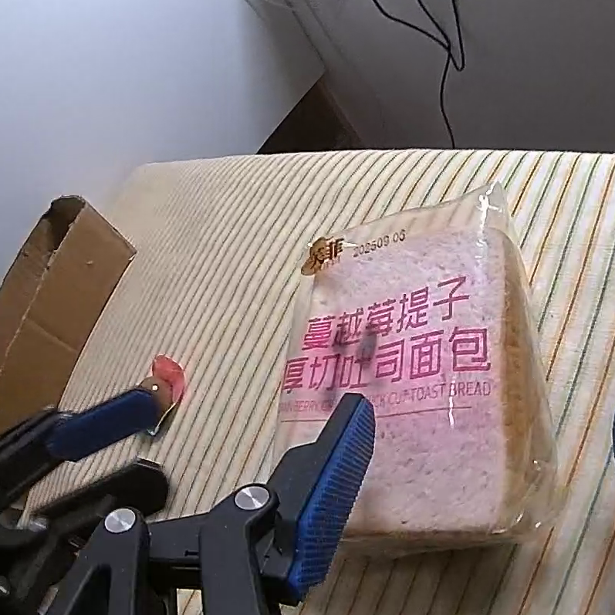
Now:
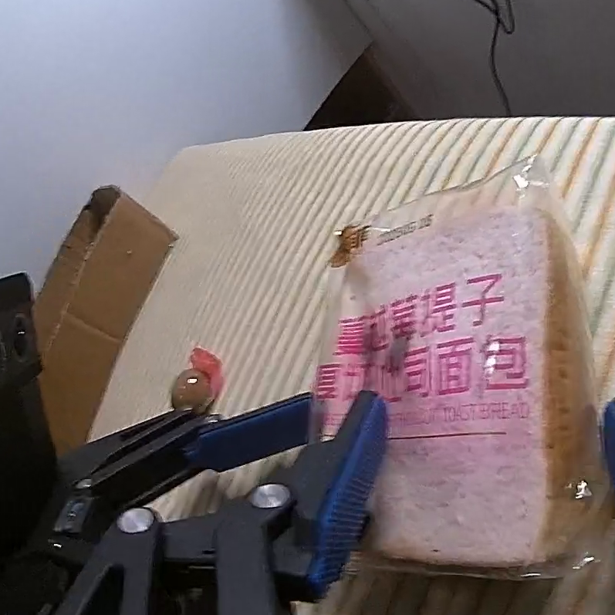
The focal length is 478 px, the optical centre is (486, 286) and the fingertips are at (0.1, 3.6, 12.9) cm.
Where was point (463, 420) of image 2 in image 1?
[431, 401]
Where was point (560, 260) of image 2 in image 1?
[513, 271]
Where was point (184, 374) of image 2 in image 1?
[146, 382]
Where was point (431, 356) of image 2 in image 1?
[405, 348]
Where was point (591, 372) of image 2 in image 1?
[538, 368]
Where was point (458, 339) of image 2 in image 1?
[430, 332]
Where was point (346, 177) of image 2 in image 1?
[307, 197]
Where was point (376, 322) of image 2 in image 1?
[347, 322]
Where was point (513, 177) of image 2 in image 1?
[474, 201]
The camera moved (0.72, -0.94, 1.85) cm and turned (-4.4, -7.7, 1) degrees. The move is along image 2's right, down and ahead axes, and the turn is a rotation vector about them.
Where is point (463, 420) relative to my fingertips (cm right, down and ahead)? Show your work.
Match in image 1: (431, 401)
Lens distortion: small
Corrected for the turn = (431, 401) rotated by (4.4, 7.7, -1) degrees = (498, 363)
Parallax in y = 363 - 420 = -57 px
Pixels from centre = 363 - 286 = 77 px
Depth = (focal length * move down - pixels from centre * move ahead) / parallax = (478 * (-0.94) - 77 * 1.85) / (-57) = (-449.32 - 142.45) / (-57) = -591.77 / (-57) = 10.4 cm
Right of the camera = (x - centre x) * depth / focal length = (463 - 486) * 10.4 / 478 = -0.5 cm
Down from the camera = (y - centre y) * depth / focal length = (420 - 286) * 10.4 / 478 = 2.9 cm
Offset = (right, down, depth) - fingertips = (-0.5, 2.9, 10.4) - (0.1, 3.6, 12.9) = (-0.6, -0.7, -2.5) cm
Is that point where the fingertips would close? maybe
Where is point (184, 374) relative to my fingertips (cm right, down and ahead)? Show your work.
Match in image 1: (146, 382)
Lens distortion: too large to triangulate
Estimated depth: about 20.4 cm
Right of the camera: about -15.3 cm
Down from the camera: about 4.5 cm
Offset = (right, down, depth) - fingertips = (-15.3, 4.5, 20.4) - (0.1, 3.6, 12.9) = (-15.4, 0.9, 7.5) cm
Is that point where the fingertips would close? no
